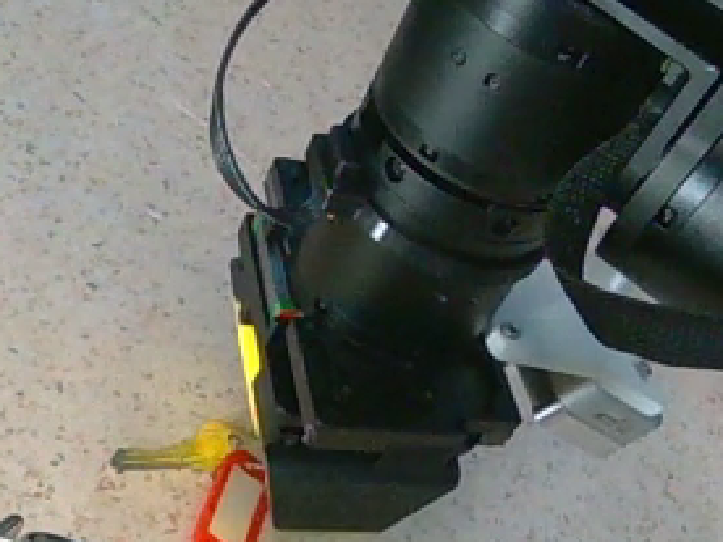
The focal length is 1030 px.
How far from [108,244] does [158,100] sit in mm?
94

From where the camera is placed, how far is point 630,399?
313 millimetres

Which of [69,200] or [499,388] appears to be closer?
[499,388]

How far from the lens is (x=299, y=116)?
49.9 cm

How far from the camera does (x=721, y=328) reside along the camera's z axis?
19.2cm

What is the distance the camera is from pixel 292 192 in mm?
294

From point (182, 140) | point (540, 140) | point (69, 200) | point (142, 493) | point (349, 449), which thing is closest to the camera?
point (540, 140)

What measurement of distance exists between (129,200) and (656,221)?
259 millimetres

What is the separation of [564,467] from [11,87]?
0.912 ft

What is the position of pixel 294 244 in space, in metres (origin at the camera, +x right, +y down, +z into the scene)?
(-0.018, -0.007, 0.275)

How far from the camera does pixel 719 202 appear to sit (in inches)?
7.58

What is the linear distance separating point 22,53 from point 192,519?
0.221 meters

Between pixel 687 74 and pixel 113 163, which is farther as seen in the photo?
pixel 113 163

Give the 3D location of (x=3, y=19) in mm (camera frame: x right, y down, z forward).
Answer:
(-156, -110, 441)

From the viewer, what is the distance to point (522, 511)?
0.404 m

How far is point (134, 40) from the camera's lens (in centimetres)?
47.4

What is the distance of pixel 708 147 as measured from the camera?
0.189 metres

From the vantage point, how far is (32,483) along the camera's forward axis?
1.021 feet

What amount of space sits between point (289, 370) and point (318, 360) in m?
0.015

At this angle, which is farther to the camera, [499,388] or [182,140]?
[182,140]

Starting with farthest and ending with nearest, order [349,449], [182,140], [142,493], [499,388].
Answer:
[182,140]
[142,493]
[499,388]
[349,449]

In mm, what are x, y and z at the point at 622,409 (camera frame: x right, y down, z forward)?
(78, 42, 315)

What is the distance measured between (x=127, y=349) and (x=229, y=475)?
2.32 inches
